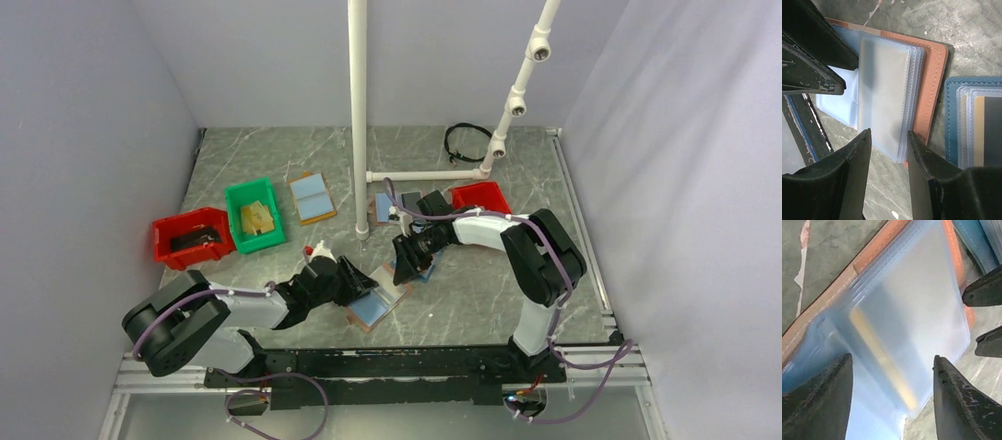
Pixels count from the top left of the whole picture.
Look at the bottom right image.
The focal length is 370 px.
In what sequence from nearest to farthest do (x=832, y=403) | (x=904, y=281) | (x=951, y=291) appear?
1. (x=832, y=403)
2. (x=904, y=281)
3. (x=951, y=291)

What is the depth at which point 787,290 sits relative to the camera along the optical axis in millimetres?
124

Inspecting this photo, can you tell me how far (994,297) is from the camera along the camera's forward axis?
0.639 feet

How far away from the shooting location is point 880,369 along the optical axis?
0.539ft

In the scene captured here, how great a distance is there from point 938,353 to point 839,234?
88 millimetres

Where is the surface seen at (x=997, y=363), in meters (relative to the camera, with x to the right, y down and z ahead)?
(0.089, 0.028, 0.310)

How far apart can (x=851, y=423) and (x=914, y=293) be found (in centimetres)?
6.3

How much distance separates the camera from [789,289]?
12.4 cm

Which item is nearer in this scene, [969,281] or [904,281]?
[904,281]

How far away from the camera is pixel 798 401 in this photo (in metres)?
0.095

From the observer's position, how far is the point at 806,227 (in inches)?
4.75

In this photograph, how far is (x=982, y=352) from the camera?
18.1 cm

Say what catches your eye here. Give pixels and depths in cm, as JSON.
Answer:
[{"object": "card holder", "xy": [913, 291], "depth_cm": 16.1}]

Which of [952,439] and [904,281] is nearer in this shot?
[952,439]

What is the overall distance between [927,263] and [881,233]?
0.028 m

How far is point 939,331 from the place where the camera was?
18.8 centimetres

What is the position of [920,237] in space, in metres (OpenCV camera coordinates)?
(0.012, -0.040, 0.157)

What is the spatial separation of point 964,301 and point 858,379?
0.245 feet
